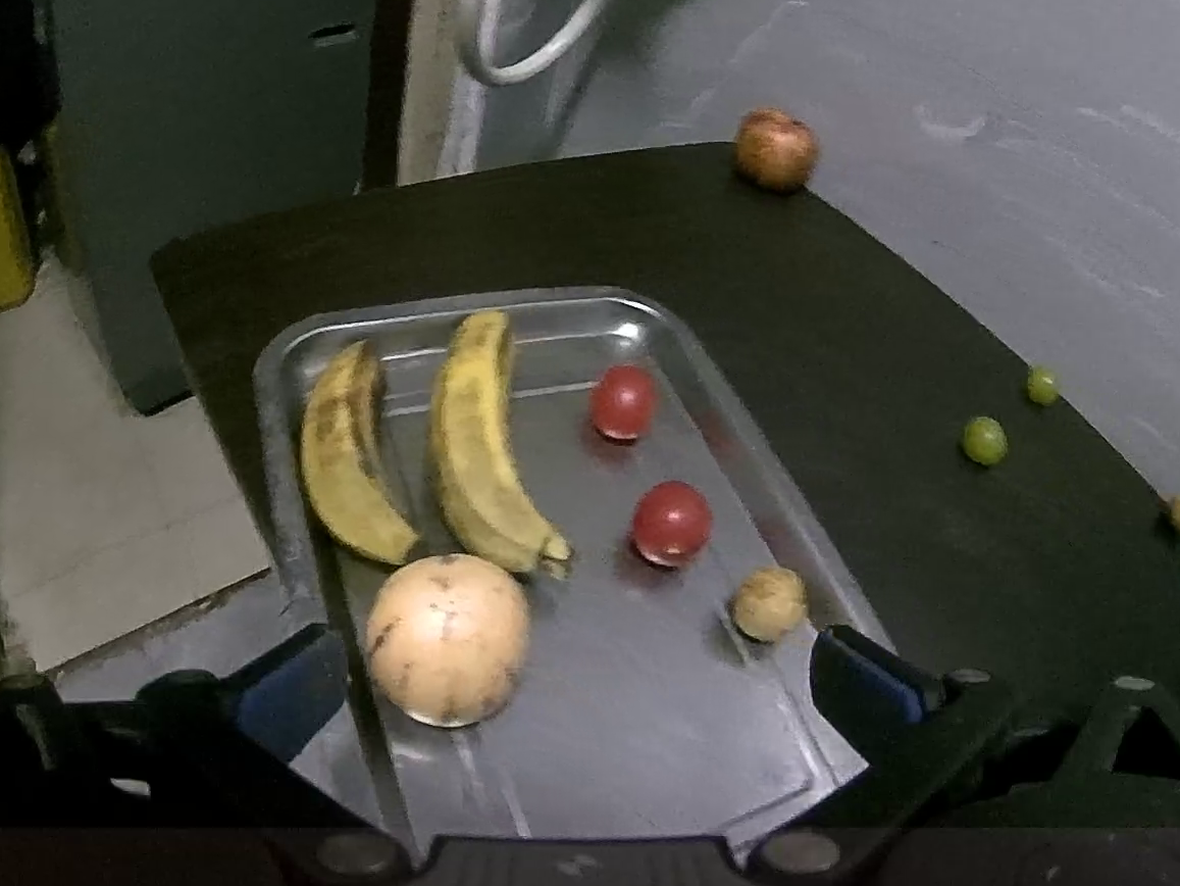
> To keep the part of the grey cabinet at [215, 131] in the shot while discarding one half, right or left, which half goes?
right
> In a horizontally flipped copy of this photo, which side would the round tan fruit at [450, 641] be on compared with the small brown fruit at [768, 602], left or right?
right
